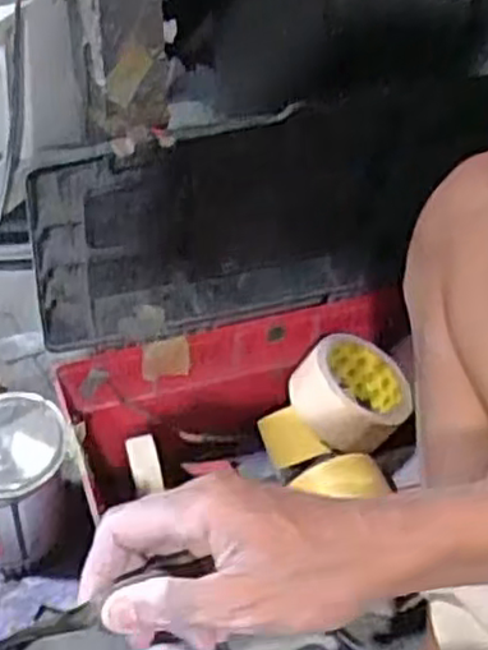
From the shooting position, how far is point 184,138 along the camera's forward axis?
59.8 cm

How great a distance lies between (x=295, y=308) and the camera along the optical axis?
2.618 feet

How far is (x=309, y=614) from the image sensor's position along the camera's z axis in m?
0.36

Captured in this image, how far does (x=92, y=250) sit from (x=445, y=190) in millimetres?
276

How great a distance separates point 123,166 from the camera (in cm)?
60.1

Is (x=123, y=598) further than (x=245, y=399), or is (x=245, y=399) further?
(x=245, y=399)

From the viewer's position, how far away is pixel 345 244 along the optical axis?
76.9cm

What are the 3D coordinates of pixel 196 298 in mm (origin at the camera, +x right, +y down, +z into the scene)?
(-44, -24, 753)

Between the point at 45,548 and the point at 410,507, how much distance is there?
1.446ft

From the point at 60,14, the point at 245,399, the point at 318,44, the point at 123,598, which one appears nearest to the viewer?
the point at 123,598

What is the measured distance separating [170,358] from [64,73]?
10.25 inches

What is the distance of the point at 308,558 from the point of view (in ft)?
1.21

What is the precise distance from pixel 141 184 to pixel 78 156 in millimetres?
55

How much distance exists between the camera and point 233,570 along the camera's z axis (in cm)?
37.6

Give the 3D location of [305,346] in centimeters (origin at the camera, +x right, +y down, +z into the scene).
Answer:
(5.5, 1.9, 79.5)

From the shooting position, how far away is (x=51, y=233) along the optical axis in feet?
2.11

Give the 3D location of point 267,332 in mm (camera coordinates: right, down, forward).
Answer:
(20, 6, 772)

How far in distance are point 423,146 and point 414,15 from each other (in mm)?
545

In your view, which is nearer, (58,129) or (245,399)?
(58,129)

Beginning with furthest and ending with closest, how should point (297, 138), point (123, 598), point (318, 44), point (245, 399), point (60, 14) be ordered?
point (318, 44), point (245, 399), point (297, 138), point (60, 14), point (123, 598)

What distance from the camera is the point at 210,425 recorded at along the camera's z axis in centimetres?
80.8

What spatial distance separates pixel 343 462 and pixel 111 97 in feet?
1.17
